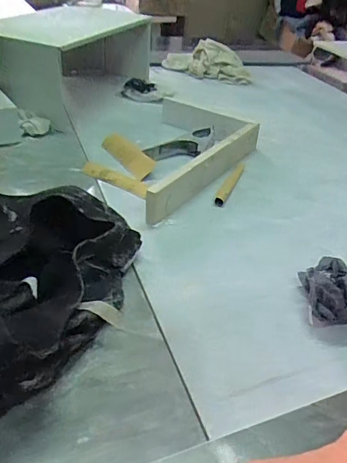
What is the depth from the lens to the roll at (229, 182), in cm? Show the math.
Edge pixels: (242, 163), (215, 206)
True span across the view ≈ 7.9 cm
Apparent span = √((242 - 215)² + (206 - 163)²) = 51 px
Focal length ≈ 440 px
Distance from the camera = focal length · true span / apparent span = 440 · 7.9 / 51 = 68.2 cm
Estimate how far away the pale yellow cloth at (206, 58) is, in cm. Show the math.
Edge pixels: (161, 62), (250, 76)
True span across the view ≈ 23.9 cm
Apparent span = √((250 - 161)² + (76 - 62)²) = 90 px
Distance from the camera = focal length · true span / apparent span = 440 · 23.9 / 90 = 116.8 cm
